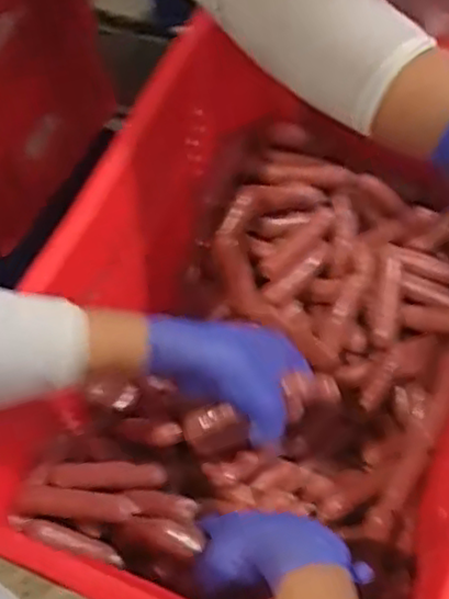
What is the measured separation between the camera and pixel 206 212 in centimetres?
69.7

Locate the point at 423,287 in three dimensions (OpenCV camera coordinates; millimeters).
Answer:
(187, -8, 658)

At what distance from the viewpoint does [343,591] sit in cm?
35.7

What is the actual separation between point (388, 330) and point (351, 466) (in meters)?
0.133

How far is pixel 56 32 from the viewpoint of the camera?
5.023 feet

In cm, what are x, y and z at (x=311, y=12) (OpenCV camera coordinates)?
(5.8, -18.1, 49.1)

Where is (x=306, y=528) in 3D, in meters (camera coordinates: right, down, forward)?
(0.051, 0.142, 0.413)

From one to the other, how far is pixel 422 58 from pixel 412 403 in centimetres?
29.4

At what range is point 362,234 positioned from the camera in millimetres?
706

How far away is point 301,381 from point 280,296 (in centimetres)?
17.4

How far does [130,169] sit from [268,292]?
18.3cm

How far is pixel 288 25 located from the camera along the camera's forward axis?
0.500 metres

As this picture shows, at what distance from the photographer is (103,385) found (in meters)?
0.594

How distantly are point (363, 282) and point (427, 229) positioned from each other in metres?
0.080

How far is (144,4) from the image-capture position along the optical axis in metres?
2.274

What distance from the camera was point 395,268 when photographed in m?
0.664

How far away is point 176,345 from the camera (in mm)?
470
